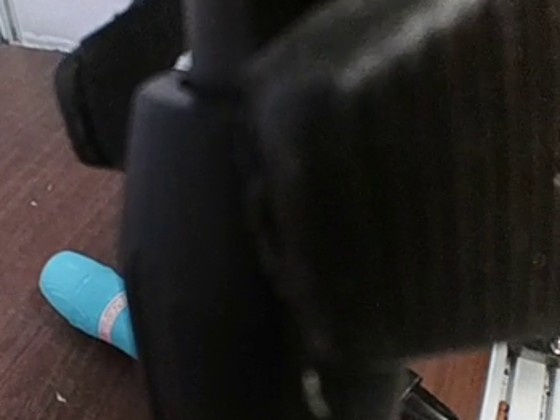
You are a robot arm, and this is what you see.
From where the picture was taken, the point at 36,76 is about 61.2 centimetres away.
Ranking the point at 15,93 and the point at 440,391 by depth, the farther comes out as the point at 15,93.
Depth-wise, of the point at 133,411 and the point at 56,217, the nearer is the point at 133,411.
